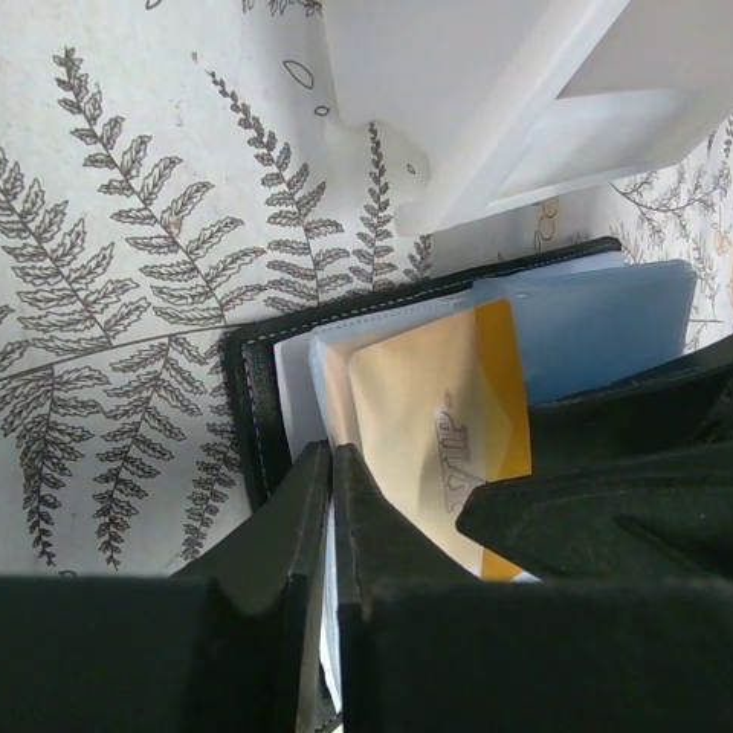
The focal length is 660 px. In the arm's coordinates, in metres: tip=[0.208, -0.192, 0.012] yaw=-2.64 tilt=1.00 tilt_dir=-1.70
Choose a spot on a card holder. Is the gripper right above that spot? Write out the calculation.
Card holder: at (251, 342)
Where the gripper would land: (309, 449)
Offset right in the image ≈ -0.016 m
Offset up in the image ≈ 0.026 m
Image right, in the arm's axes = (cos(yaw), sin(yaw)) = (cos(-2.64), sin(-2.64)) = (-0.877, -0.481)
Image up, in the arm's axes = (-sin(yaw), cos(yaw)) = (0.481, -0.877)
Move = offset right × image right + offset up × image up = -0.016 × (-0.877, -0.481) + 0.026 × (0.481, -0.877) = (0.027, -0.015) m
Goal = tip + move = (0.208, -0.192) + (0.027, -0.015) = (0.235, -0.207) m
Distance to move = √(0.027² + (-0.015)²) = 0.031 m
Lined up (within 0.02 m)? 0.031 ≥ 0.02, so no
